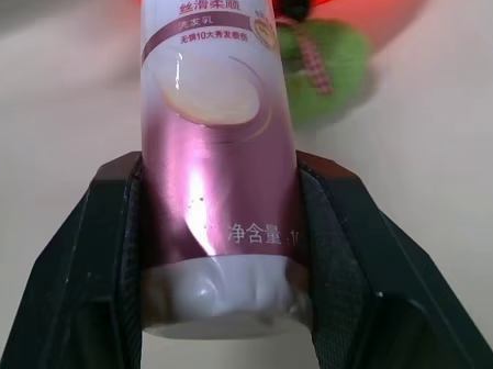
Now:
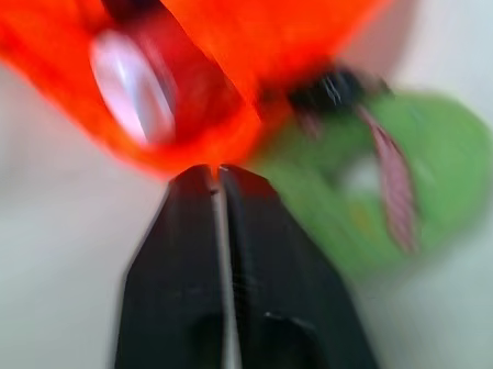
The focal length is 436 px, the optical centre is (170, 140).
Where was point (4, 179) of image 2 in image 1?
[94, 97]
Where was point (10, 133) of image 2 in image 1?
[100, 71]
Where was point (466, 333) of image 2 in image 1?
[399, 216]
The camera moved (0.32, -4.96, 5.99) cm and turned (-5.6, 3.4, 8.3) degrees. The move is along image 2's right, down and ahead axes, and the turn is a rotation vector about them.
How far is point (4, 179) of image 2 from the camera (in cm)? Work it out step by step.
Same point in image 1: (94, 97)
Lens distortion: small
With the camera's turn undone = (94, 97) rotated by (5.6, -3.4, -8.3) degrees = (57, 66)
Shift in y = 66 - 179 = -113 px
Pixels from centre = 66 - 140 = -74 px
Depth = (focal length * move down - pixels from centre * move ahead) / shift = (436 * (-4.96) - (-74) * 5.99) / (-113) = (-2162.56 - (-443.26)) / (-113) = -1719.3 / (-113) = 15.2 cm
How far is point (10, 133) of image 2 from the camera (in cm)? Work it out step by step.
Same point in image 1: (100, 71)
Lens distortion: small
With the camera's turn undone = (100, 71) rotated by (5.6, -3.4, -8.3) degrees = (59, 39)
Shift in y = 39 - 133 = -94 px
Pixels from centre = 39 - 140 = -101 px
Depth = (focal length * move down - pixels from centre * move ahead) / shift = (436 * (-4.96) - (-101) * 5.99) / (-94) = (-2162.56 - (-604.99)) / (-94) = -1557.57 / (-94) = 16.6 cm
